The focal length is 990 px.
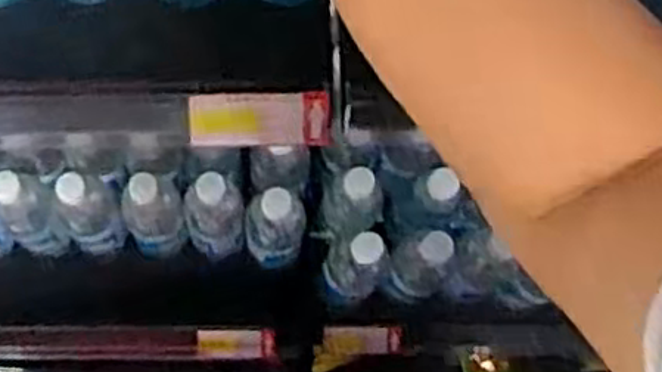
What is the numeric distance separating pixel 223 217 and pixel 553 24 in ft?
2.457

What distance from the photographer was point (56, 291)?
4.433 feet

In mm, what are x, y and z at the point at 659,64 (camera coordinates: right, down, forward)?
(106, -40, 335)

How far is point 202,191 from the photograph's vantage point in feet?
3.227

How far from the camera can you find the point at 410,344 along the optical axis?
1.133 m

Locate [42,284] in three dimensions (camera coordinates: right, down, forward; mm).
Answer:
(-405, 138, 1353)

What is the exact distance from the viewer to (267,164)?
1.012 meters

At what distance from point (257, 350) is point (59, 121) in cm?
36.0

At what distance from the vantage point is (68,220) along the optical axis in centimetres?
105.1

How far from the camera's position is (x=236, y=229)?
110.5cm

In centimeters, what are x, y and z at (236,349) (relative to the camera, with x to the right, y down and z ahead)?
(-10.9, 18.5, 112.4)

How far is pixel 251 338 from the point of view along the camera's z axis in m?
1.119

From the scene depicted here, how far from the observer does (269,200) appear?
97.2 centimetres

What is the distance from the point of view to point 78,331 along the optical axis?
1383 mm

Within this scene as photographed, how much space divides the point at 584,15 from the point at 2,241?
87.0 cm
